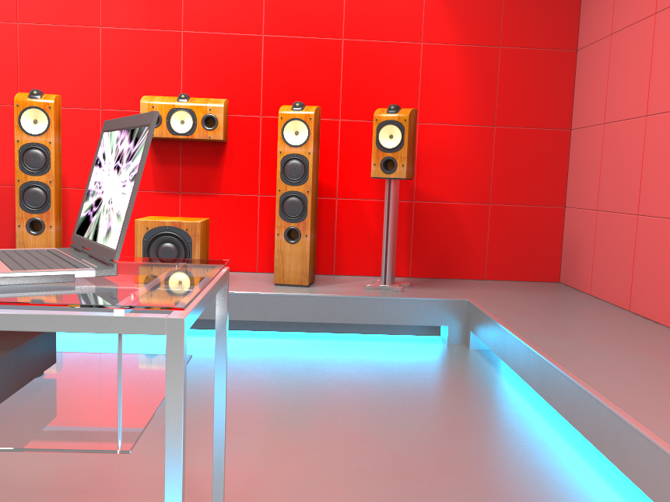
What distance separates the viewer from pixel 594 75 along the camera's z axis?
4134mm

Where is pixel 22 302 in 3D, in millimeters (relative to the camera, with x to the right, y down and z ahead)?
(-423, 70, 935)

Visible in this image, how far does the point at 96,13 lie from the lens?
4270mm

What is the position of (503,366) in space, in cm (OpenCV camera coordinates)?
(82, 56, 335)

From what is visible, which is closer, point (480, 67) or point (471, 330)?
point (471, 330)

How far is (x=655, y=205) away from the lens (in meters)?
3.34

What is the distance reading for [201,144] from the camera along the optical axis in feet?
14.4

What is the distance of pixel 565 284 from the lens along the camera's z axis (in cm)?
446

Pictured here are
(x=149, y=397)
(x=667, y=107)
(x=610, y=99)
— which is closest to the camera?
(x=149, y=397)

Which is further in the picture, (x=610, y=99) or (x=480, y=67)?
(x=480, y=67)

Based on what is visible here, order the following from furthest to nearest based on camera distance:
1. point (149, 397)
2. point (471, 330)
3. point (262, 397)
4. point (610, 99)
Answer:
1. point (610, 99)
2. point (471, 330)
3. point (262, 397)
4. point (149, 397)

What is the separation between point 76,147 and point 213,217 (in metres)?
0.96

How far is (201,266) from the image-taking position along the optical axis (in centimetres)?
138

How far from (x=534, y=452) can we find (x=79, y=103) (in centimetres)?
343

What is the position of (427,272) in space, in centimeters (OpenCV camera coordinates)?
(61, 14, 452)

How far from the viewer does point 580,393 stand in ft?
7.20

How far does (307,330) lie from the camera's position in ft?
12.9

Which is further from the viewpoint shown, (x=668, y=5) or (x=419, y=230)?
(x=419, y=230)

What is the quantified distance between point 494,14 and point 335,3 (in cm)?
101

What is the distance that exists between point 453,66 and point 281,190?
1.42 meters

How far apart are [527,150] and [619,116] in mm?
768

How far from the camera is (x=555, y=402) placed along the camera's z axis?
2408 millimetres

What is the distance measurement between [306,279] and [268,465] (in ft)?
6.31
